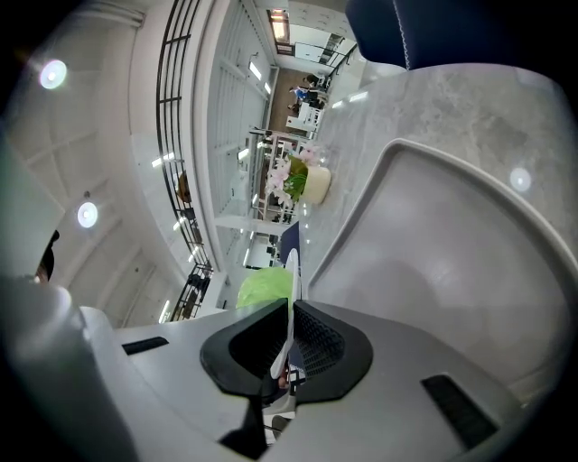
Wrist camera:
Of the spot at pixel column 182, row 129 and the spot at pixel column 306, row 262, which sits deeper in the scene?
spot at pixel column 182, row 129
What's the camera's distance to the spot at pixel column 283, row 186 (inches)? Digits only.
15.7
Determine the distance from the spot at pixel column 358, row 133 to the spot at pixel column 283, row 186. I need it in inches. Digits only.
9.9
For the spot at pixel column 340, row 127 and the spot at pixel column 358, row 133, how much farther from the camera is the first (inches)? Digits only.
4.5
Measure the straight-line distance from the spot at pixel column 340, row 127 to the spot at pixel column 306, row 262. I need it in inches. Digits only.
20.3
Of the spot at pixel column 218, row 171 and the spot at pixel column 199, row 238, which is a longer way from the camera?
spot at pixel column 199, row 238
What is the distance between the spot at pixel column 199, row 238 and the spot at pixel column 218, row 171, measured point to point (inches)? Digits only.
88.4
